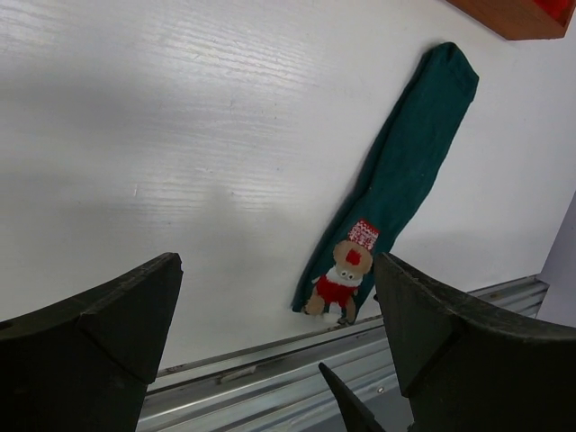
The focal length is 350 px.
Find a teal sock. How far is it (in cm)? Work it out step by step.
Location: (409, 150)
Edges: (321, 313), (463, 54)
Apparent size = sqrt((463 - 321)**2 + (313 - 54)**2) = 295 px
Actual size ~ 25.6 cm
Depth = focal length * actual size / apparent size = 350 * 25.6 / 295 = 30.4 cm
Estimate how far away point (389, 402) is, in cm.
46.8
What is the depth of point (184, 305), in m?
0.243
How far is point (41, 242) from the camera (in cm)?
18.2
